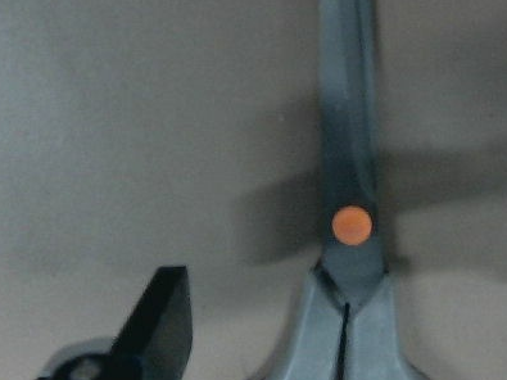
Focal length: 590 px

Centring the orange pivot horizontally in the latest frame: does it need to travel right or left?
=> Left
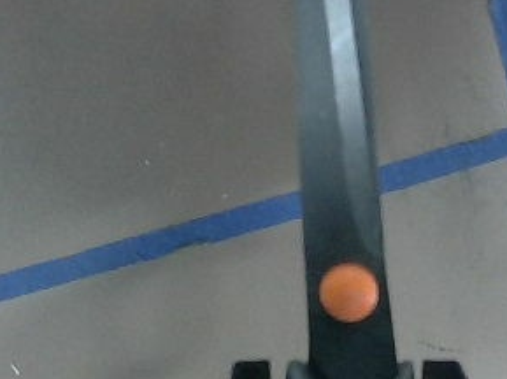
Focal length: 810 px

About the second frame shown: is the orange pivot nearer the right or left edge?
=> Right
